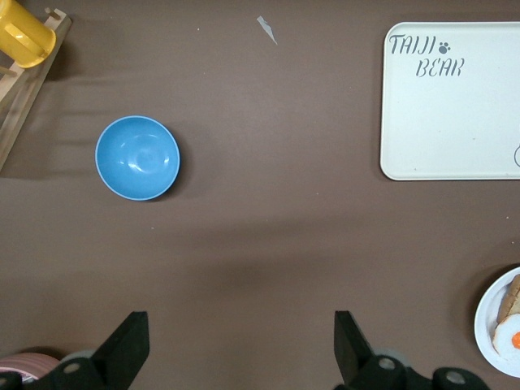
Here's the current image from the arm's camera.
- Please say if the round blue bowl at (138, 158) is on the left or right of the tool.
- left
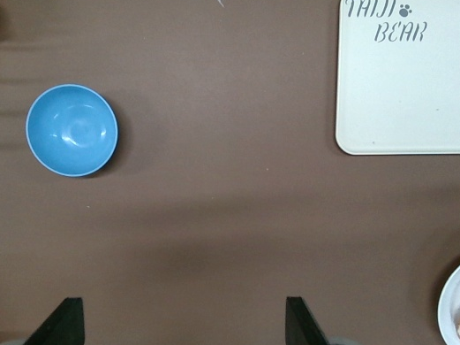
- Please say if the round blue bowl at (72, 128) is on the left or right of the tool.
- left
